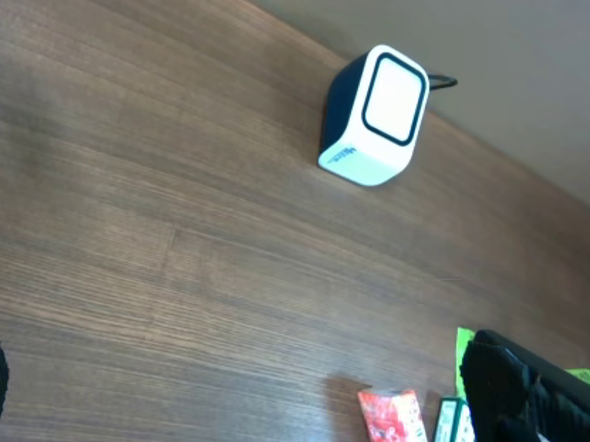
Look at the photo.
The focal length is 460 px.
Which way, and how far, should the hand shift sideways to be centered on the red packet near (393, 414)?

Right 5.4 in

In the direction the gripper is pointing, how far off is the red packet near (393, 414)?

Roughly 8.0 in

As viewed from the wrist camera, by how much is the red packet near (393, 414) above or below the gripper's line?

Down 10.9 in

